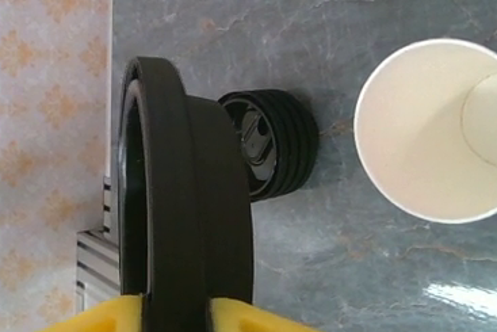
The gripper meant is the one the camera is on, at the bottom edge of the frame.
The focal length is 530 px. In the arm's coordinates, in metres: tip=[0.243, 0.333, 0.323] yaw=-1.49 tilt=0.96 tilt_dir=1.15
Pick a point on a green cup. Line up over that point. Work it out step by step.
Green cup: pixel (446, 128)
Spot straight below the gripper: (239, 302)
Error right in the picture ~ -0.087 m (measured in the arm's xy plane; from this camera angle, the point appears right of the landing spot)
Error up in the picture ~ 0.019 m
Picture right, in the arm's axes = (cos(yaw), sin(yaw)) = (cos(-1.49), sin(-1.49)) = (0.081, -0.997)
Picture up, in the arm's axes = (-sin(yaw), cos(yaw)) = (0.997, 0.081)
Move = error right * picture right + error up * picture up = -0.087 * (0.081, -0.997) + 0.019 * (0.997, 0.081) = (0.012, 0.088) m
Goal = tip + move = (0.243, 0.333) + (0.012, 0.088) = (0.255, 0.421) m
Distance to move = sqrt(0.012**2 + 0.088**2) = 0.089 m
Already lined up (within 0.02 m)? 0.089 >= 0.02, so no
